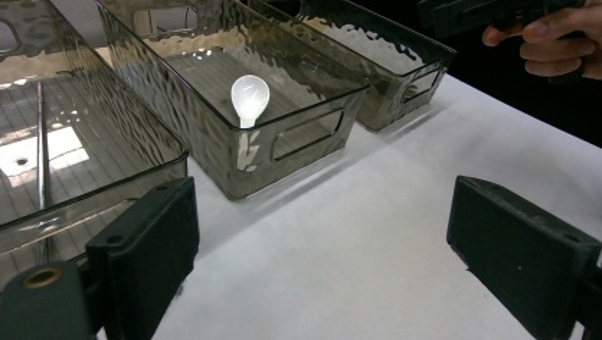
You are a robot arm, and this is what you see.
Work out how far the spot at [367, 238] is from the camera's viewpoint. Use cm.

About 26.0 centimeters

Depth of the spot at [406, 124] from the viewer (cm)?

About 40.1 centimeters

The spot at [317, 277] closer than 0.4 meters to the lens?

Yes

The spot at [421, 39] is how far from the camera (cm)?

About 43.7 centimeters

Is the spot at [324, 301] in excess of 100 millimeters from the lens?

Yes

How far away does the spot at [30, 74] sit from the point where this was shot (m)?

About 0.318 meters

